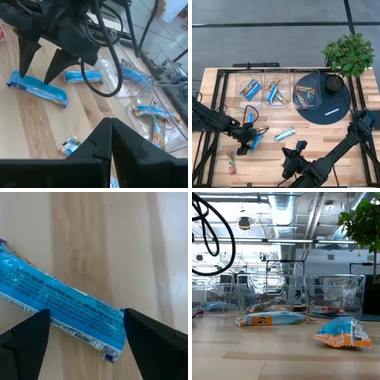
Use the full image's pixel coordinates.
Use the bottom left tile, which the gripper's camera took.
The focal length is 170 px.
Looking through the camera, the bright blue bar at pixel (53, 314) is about 10.7 centimetres away.
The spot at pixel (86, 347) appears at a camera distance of 13.1 centimetres.
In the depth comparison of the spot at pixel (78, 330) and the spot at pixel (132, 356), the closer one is the spot at pixel (78, 330).
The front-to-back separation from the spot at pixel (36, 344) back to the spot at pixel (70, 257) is 5.7 centimetres.
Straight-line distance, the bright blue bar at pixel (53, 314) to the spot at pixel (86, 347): 4.3 centimetres.
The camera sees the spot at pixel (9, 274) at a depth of 9.9 centimetres.
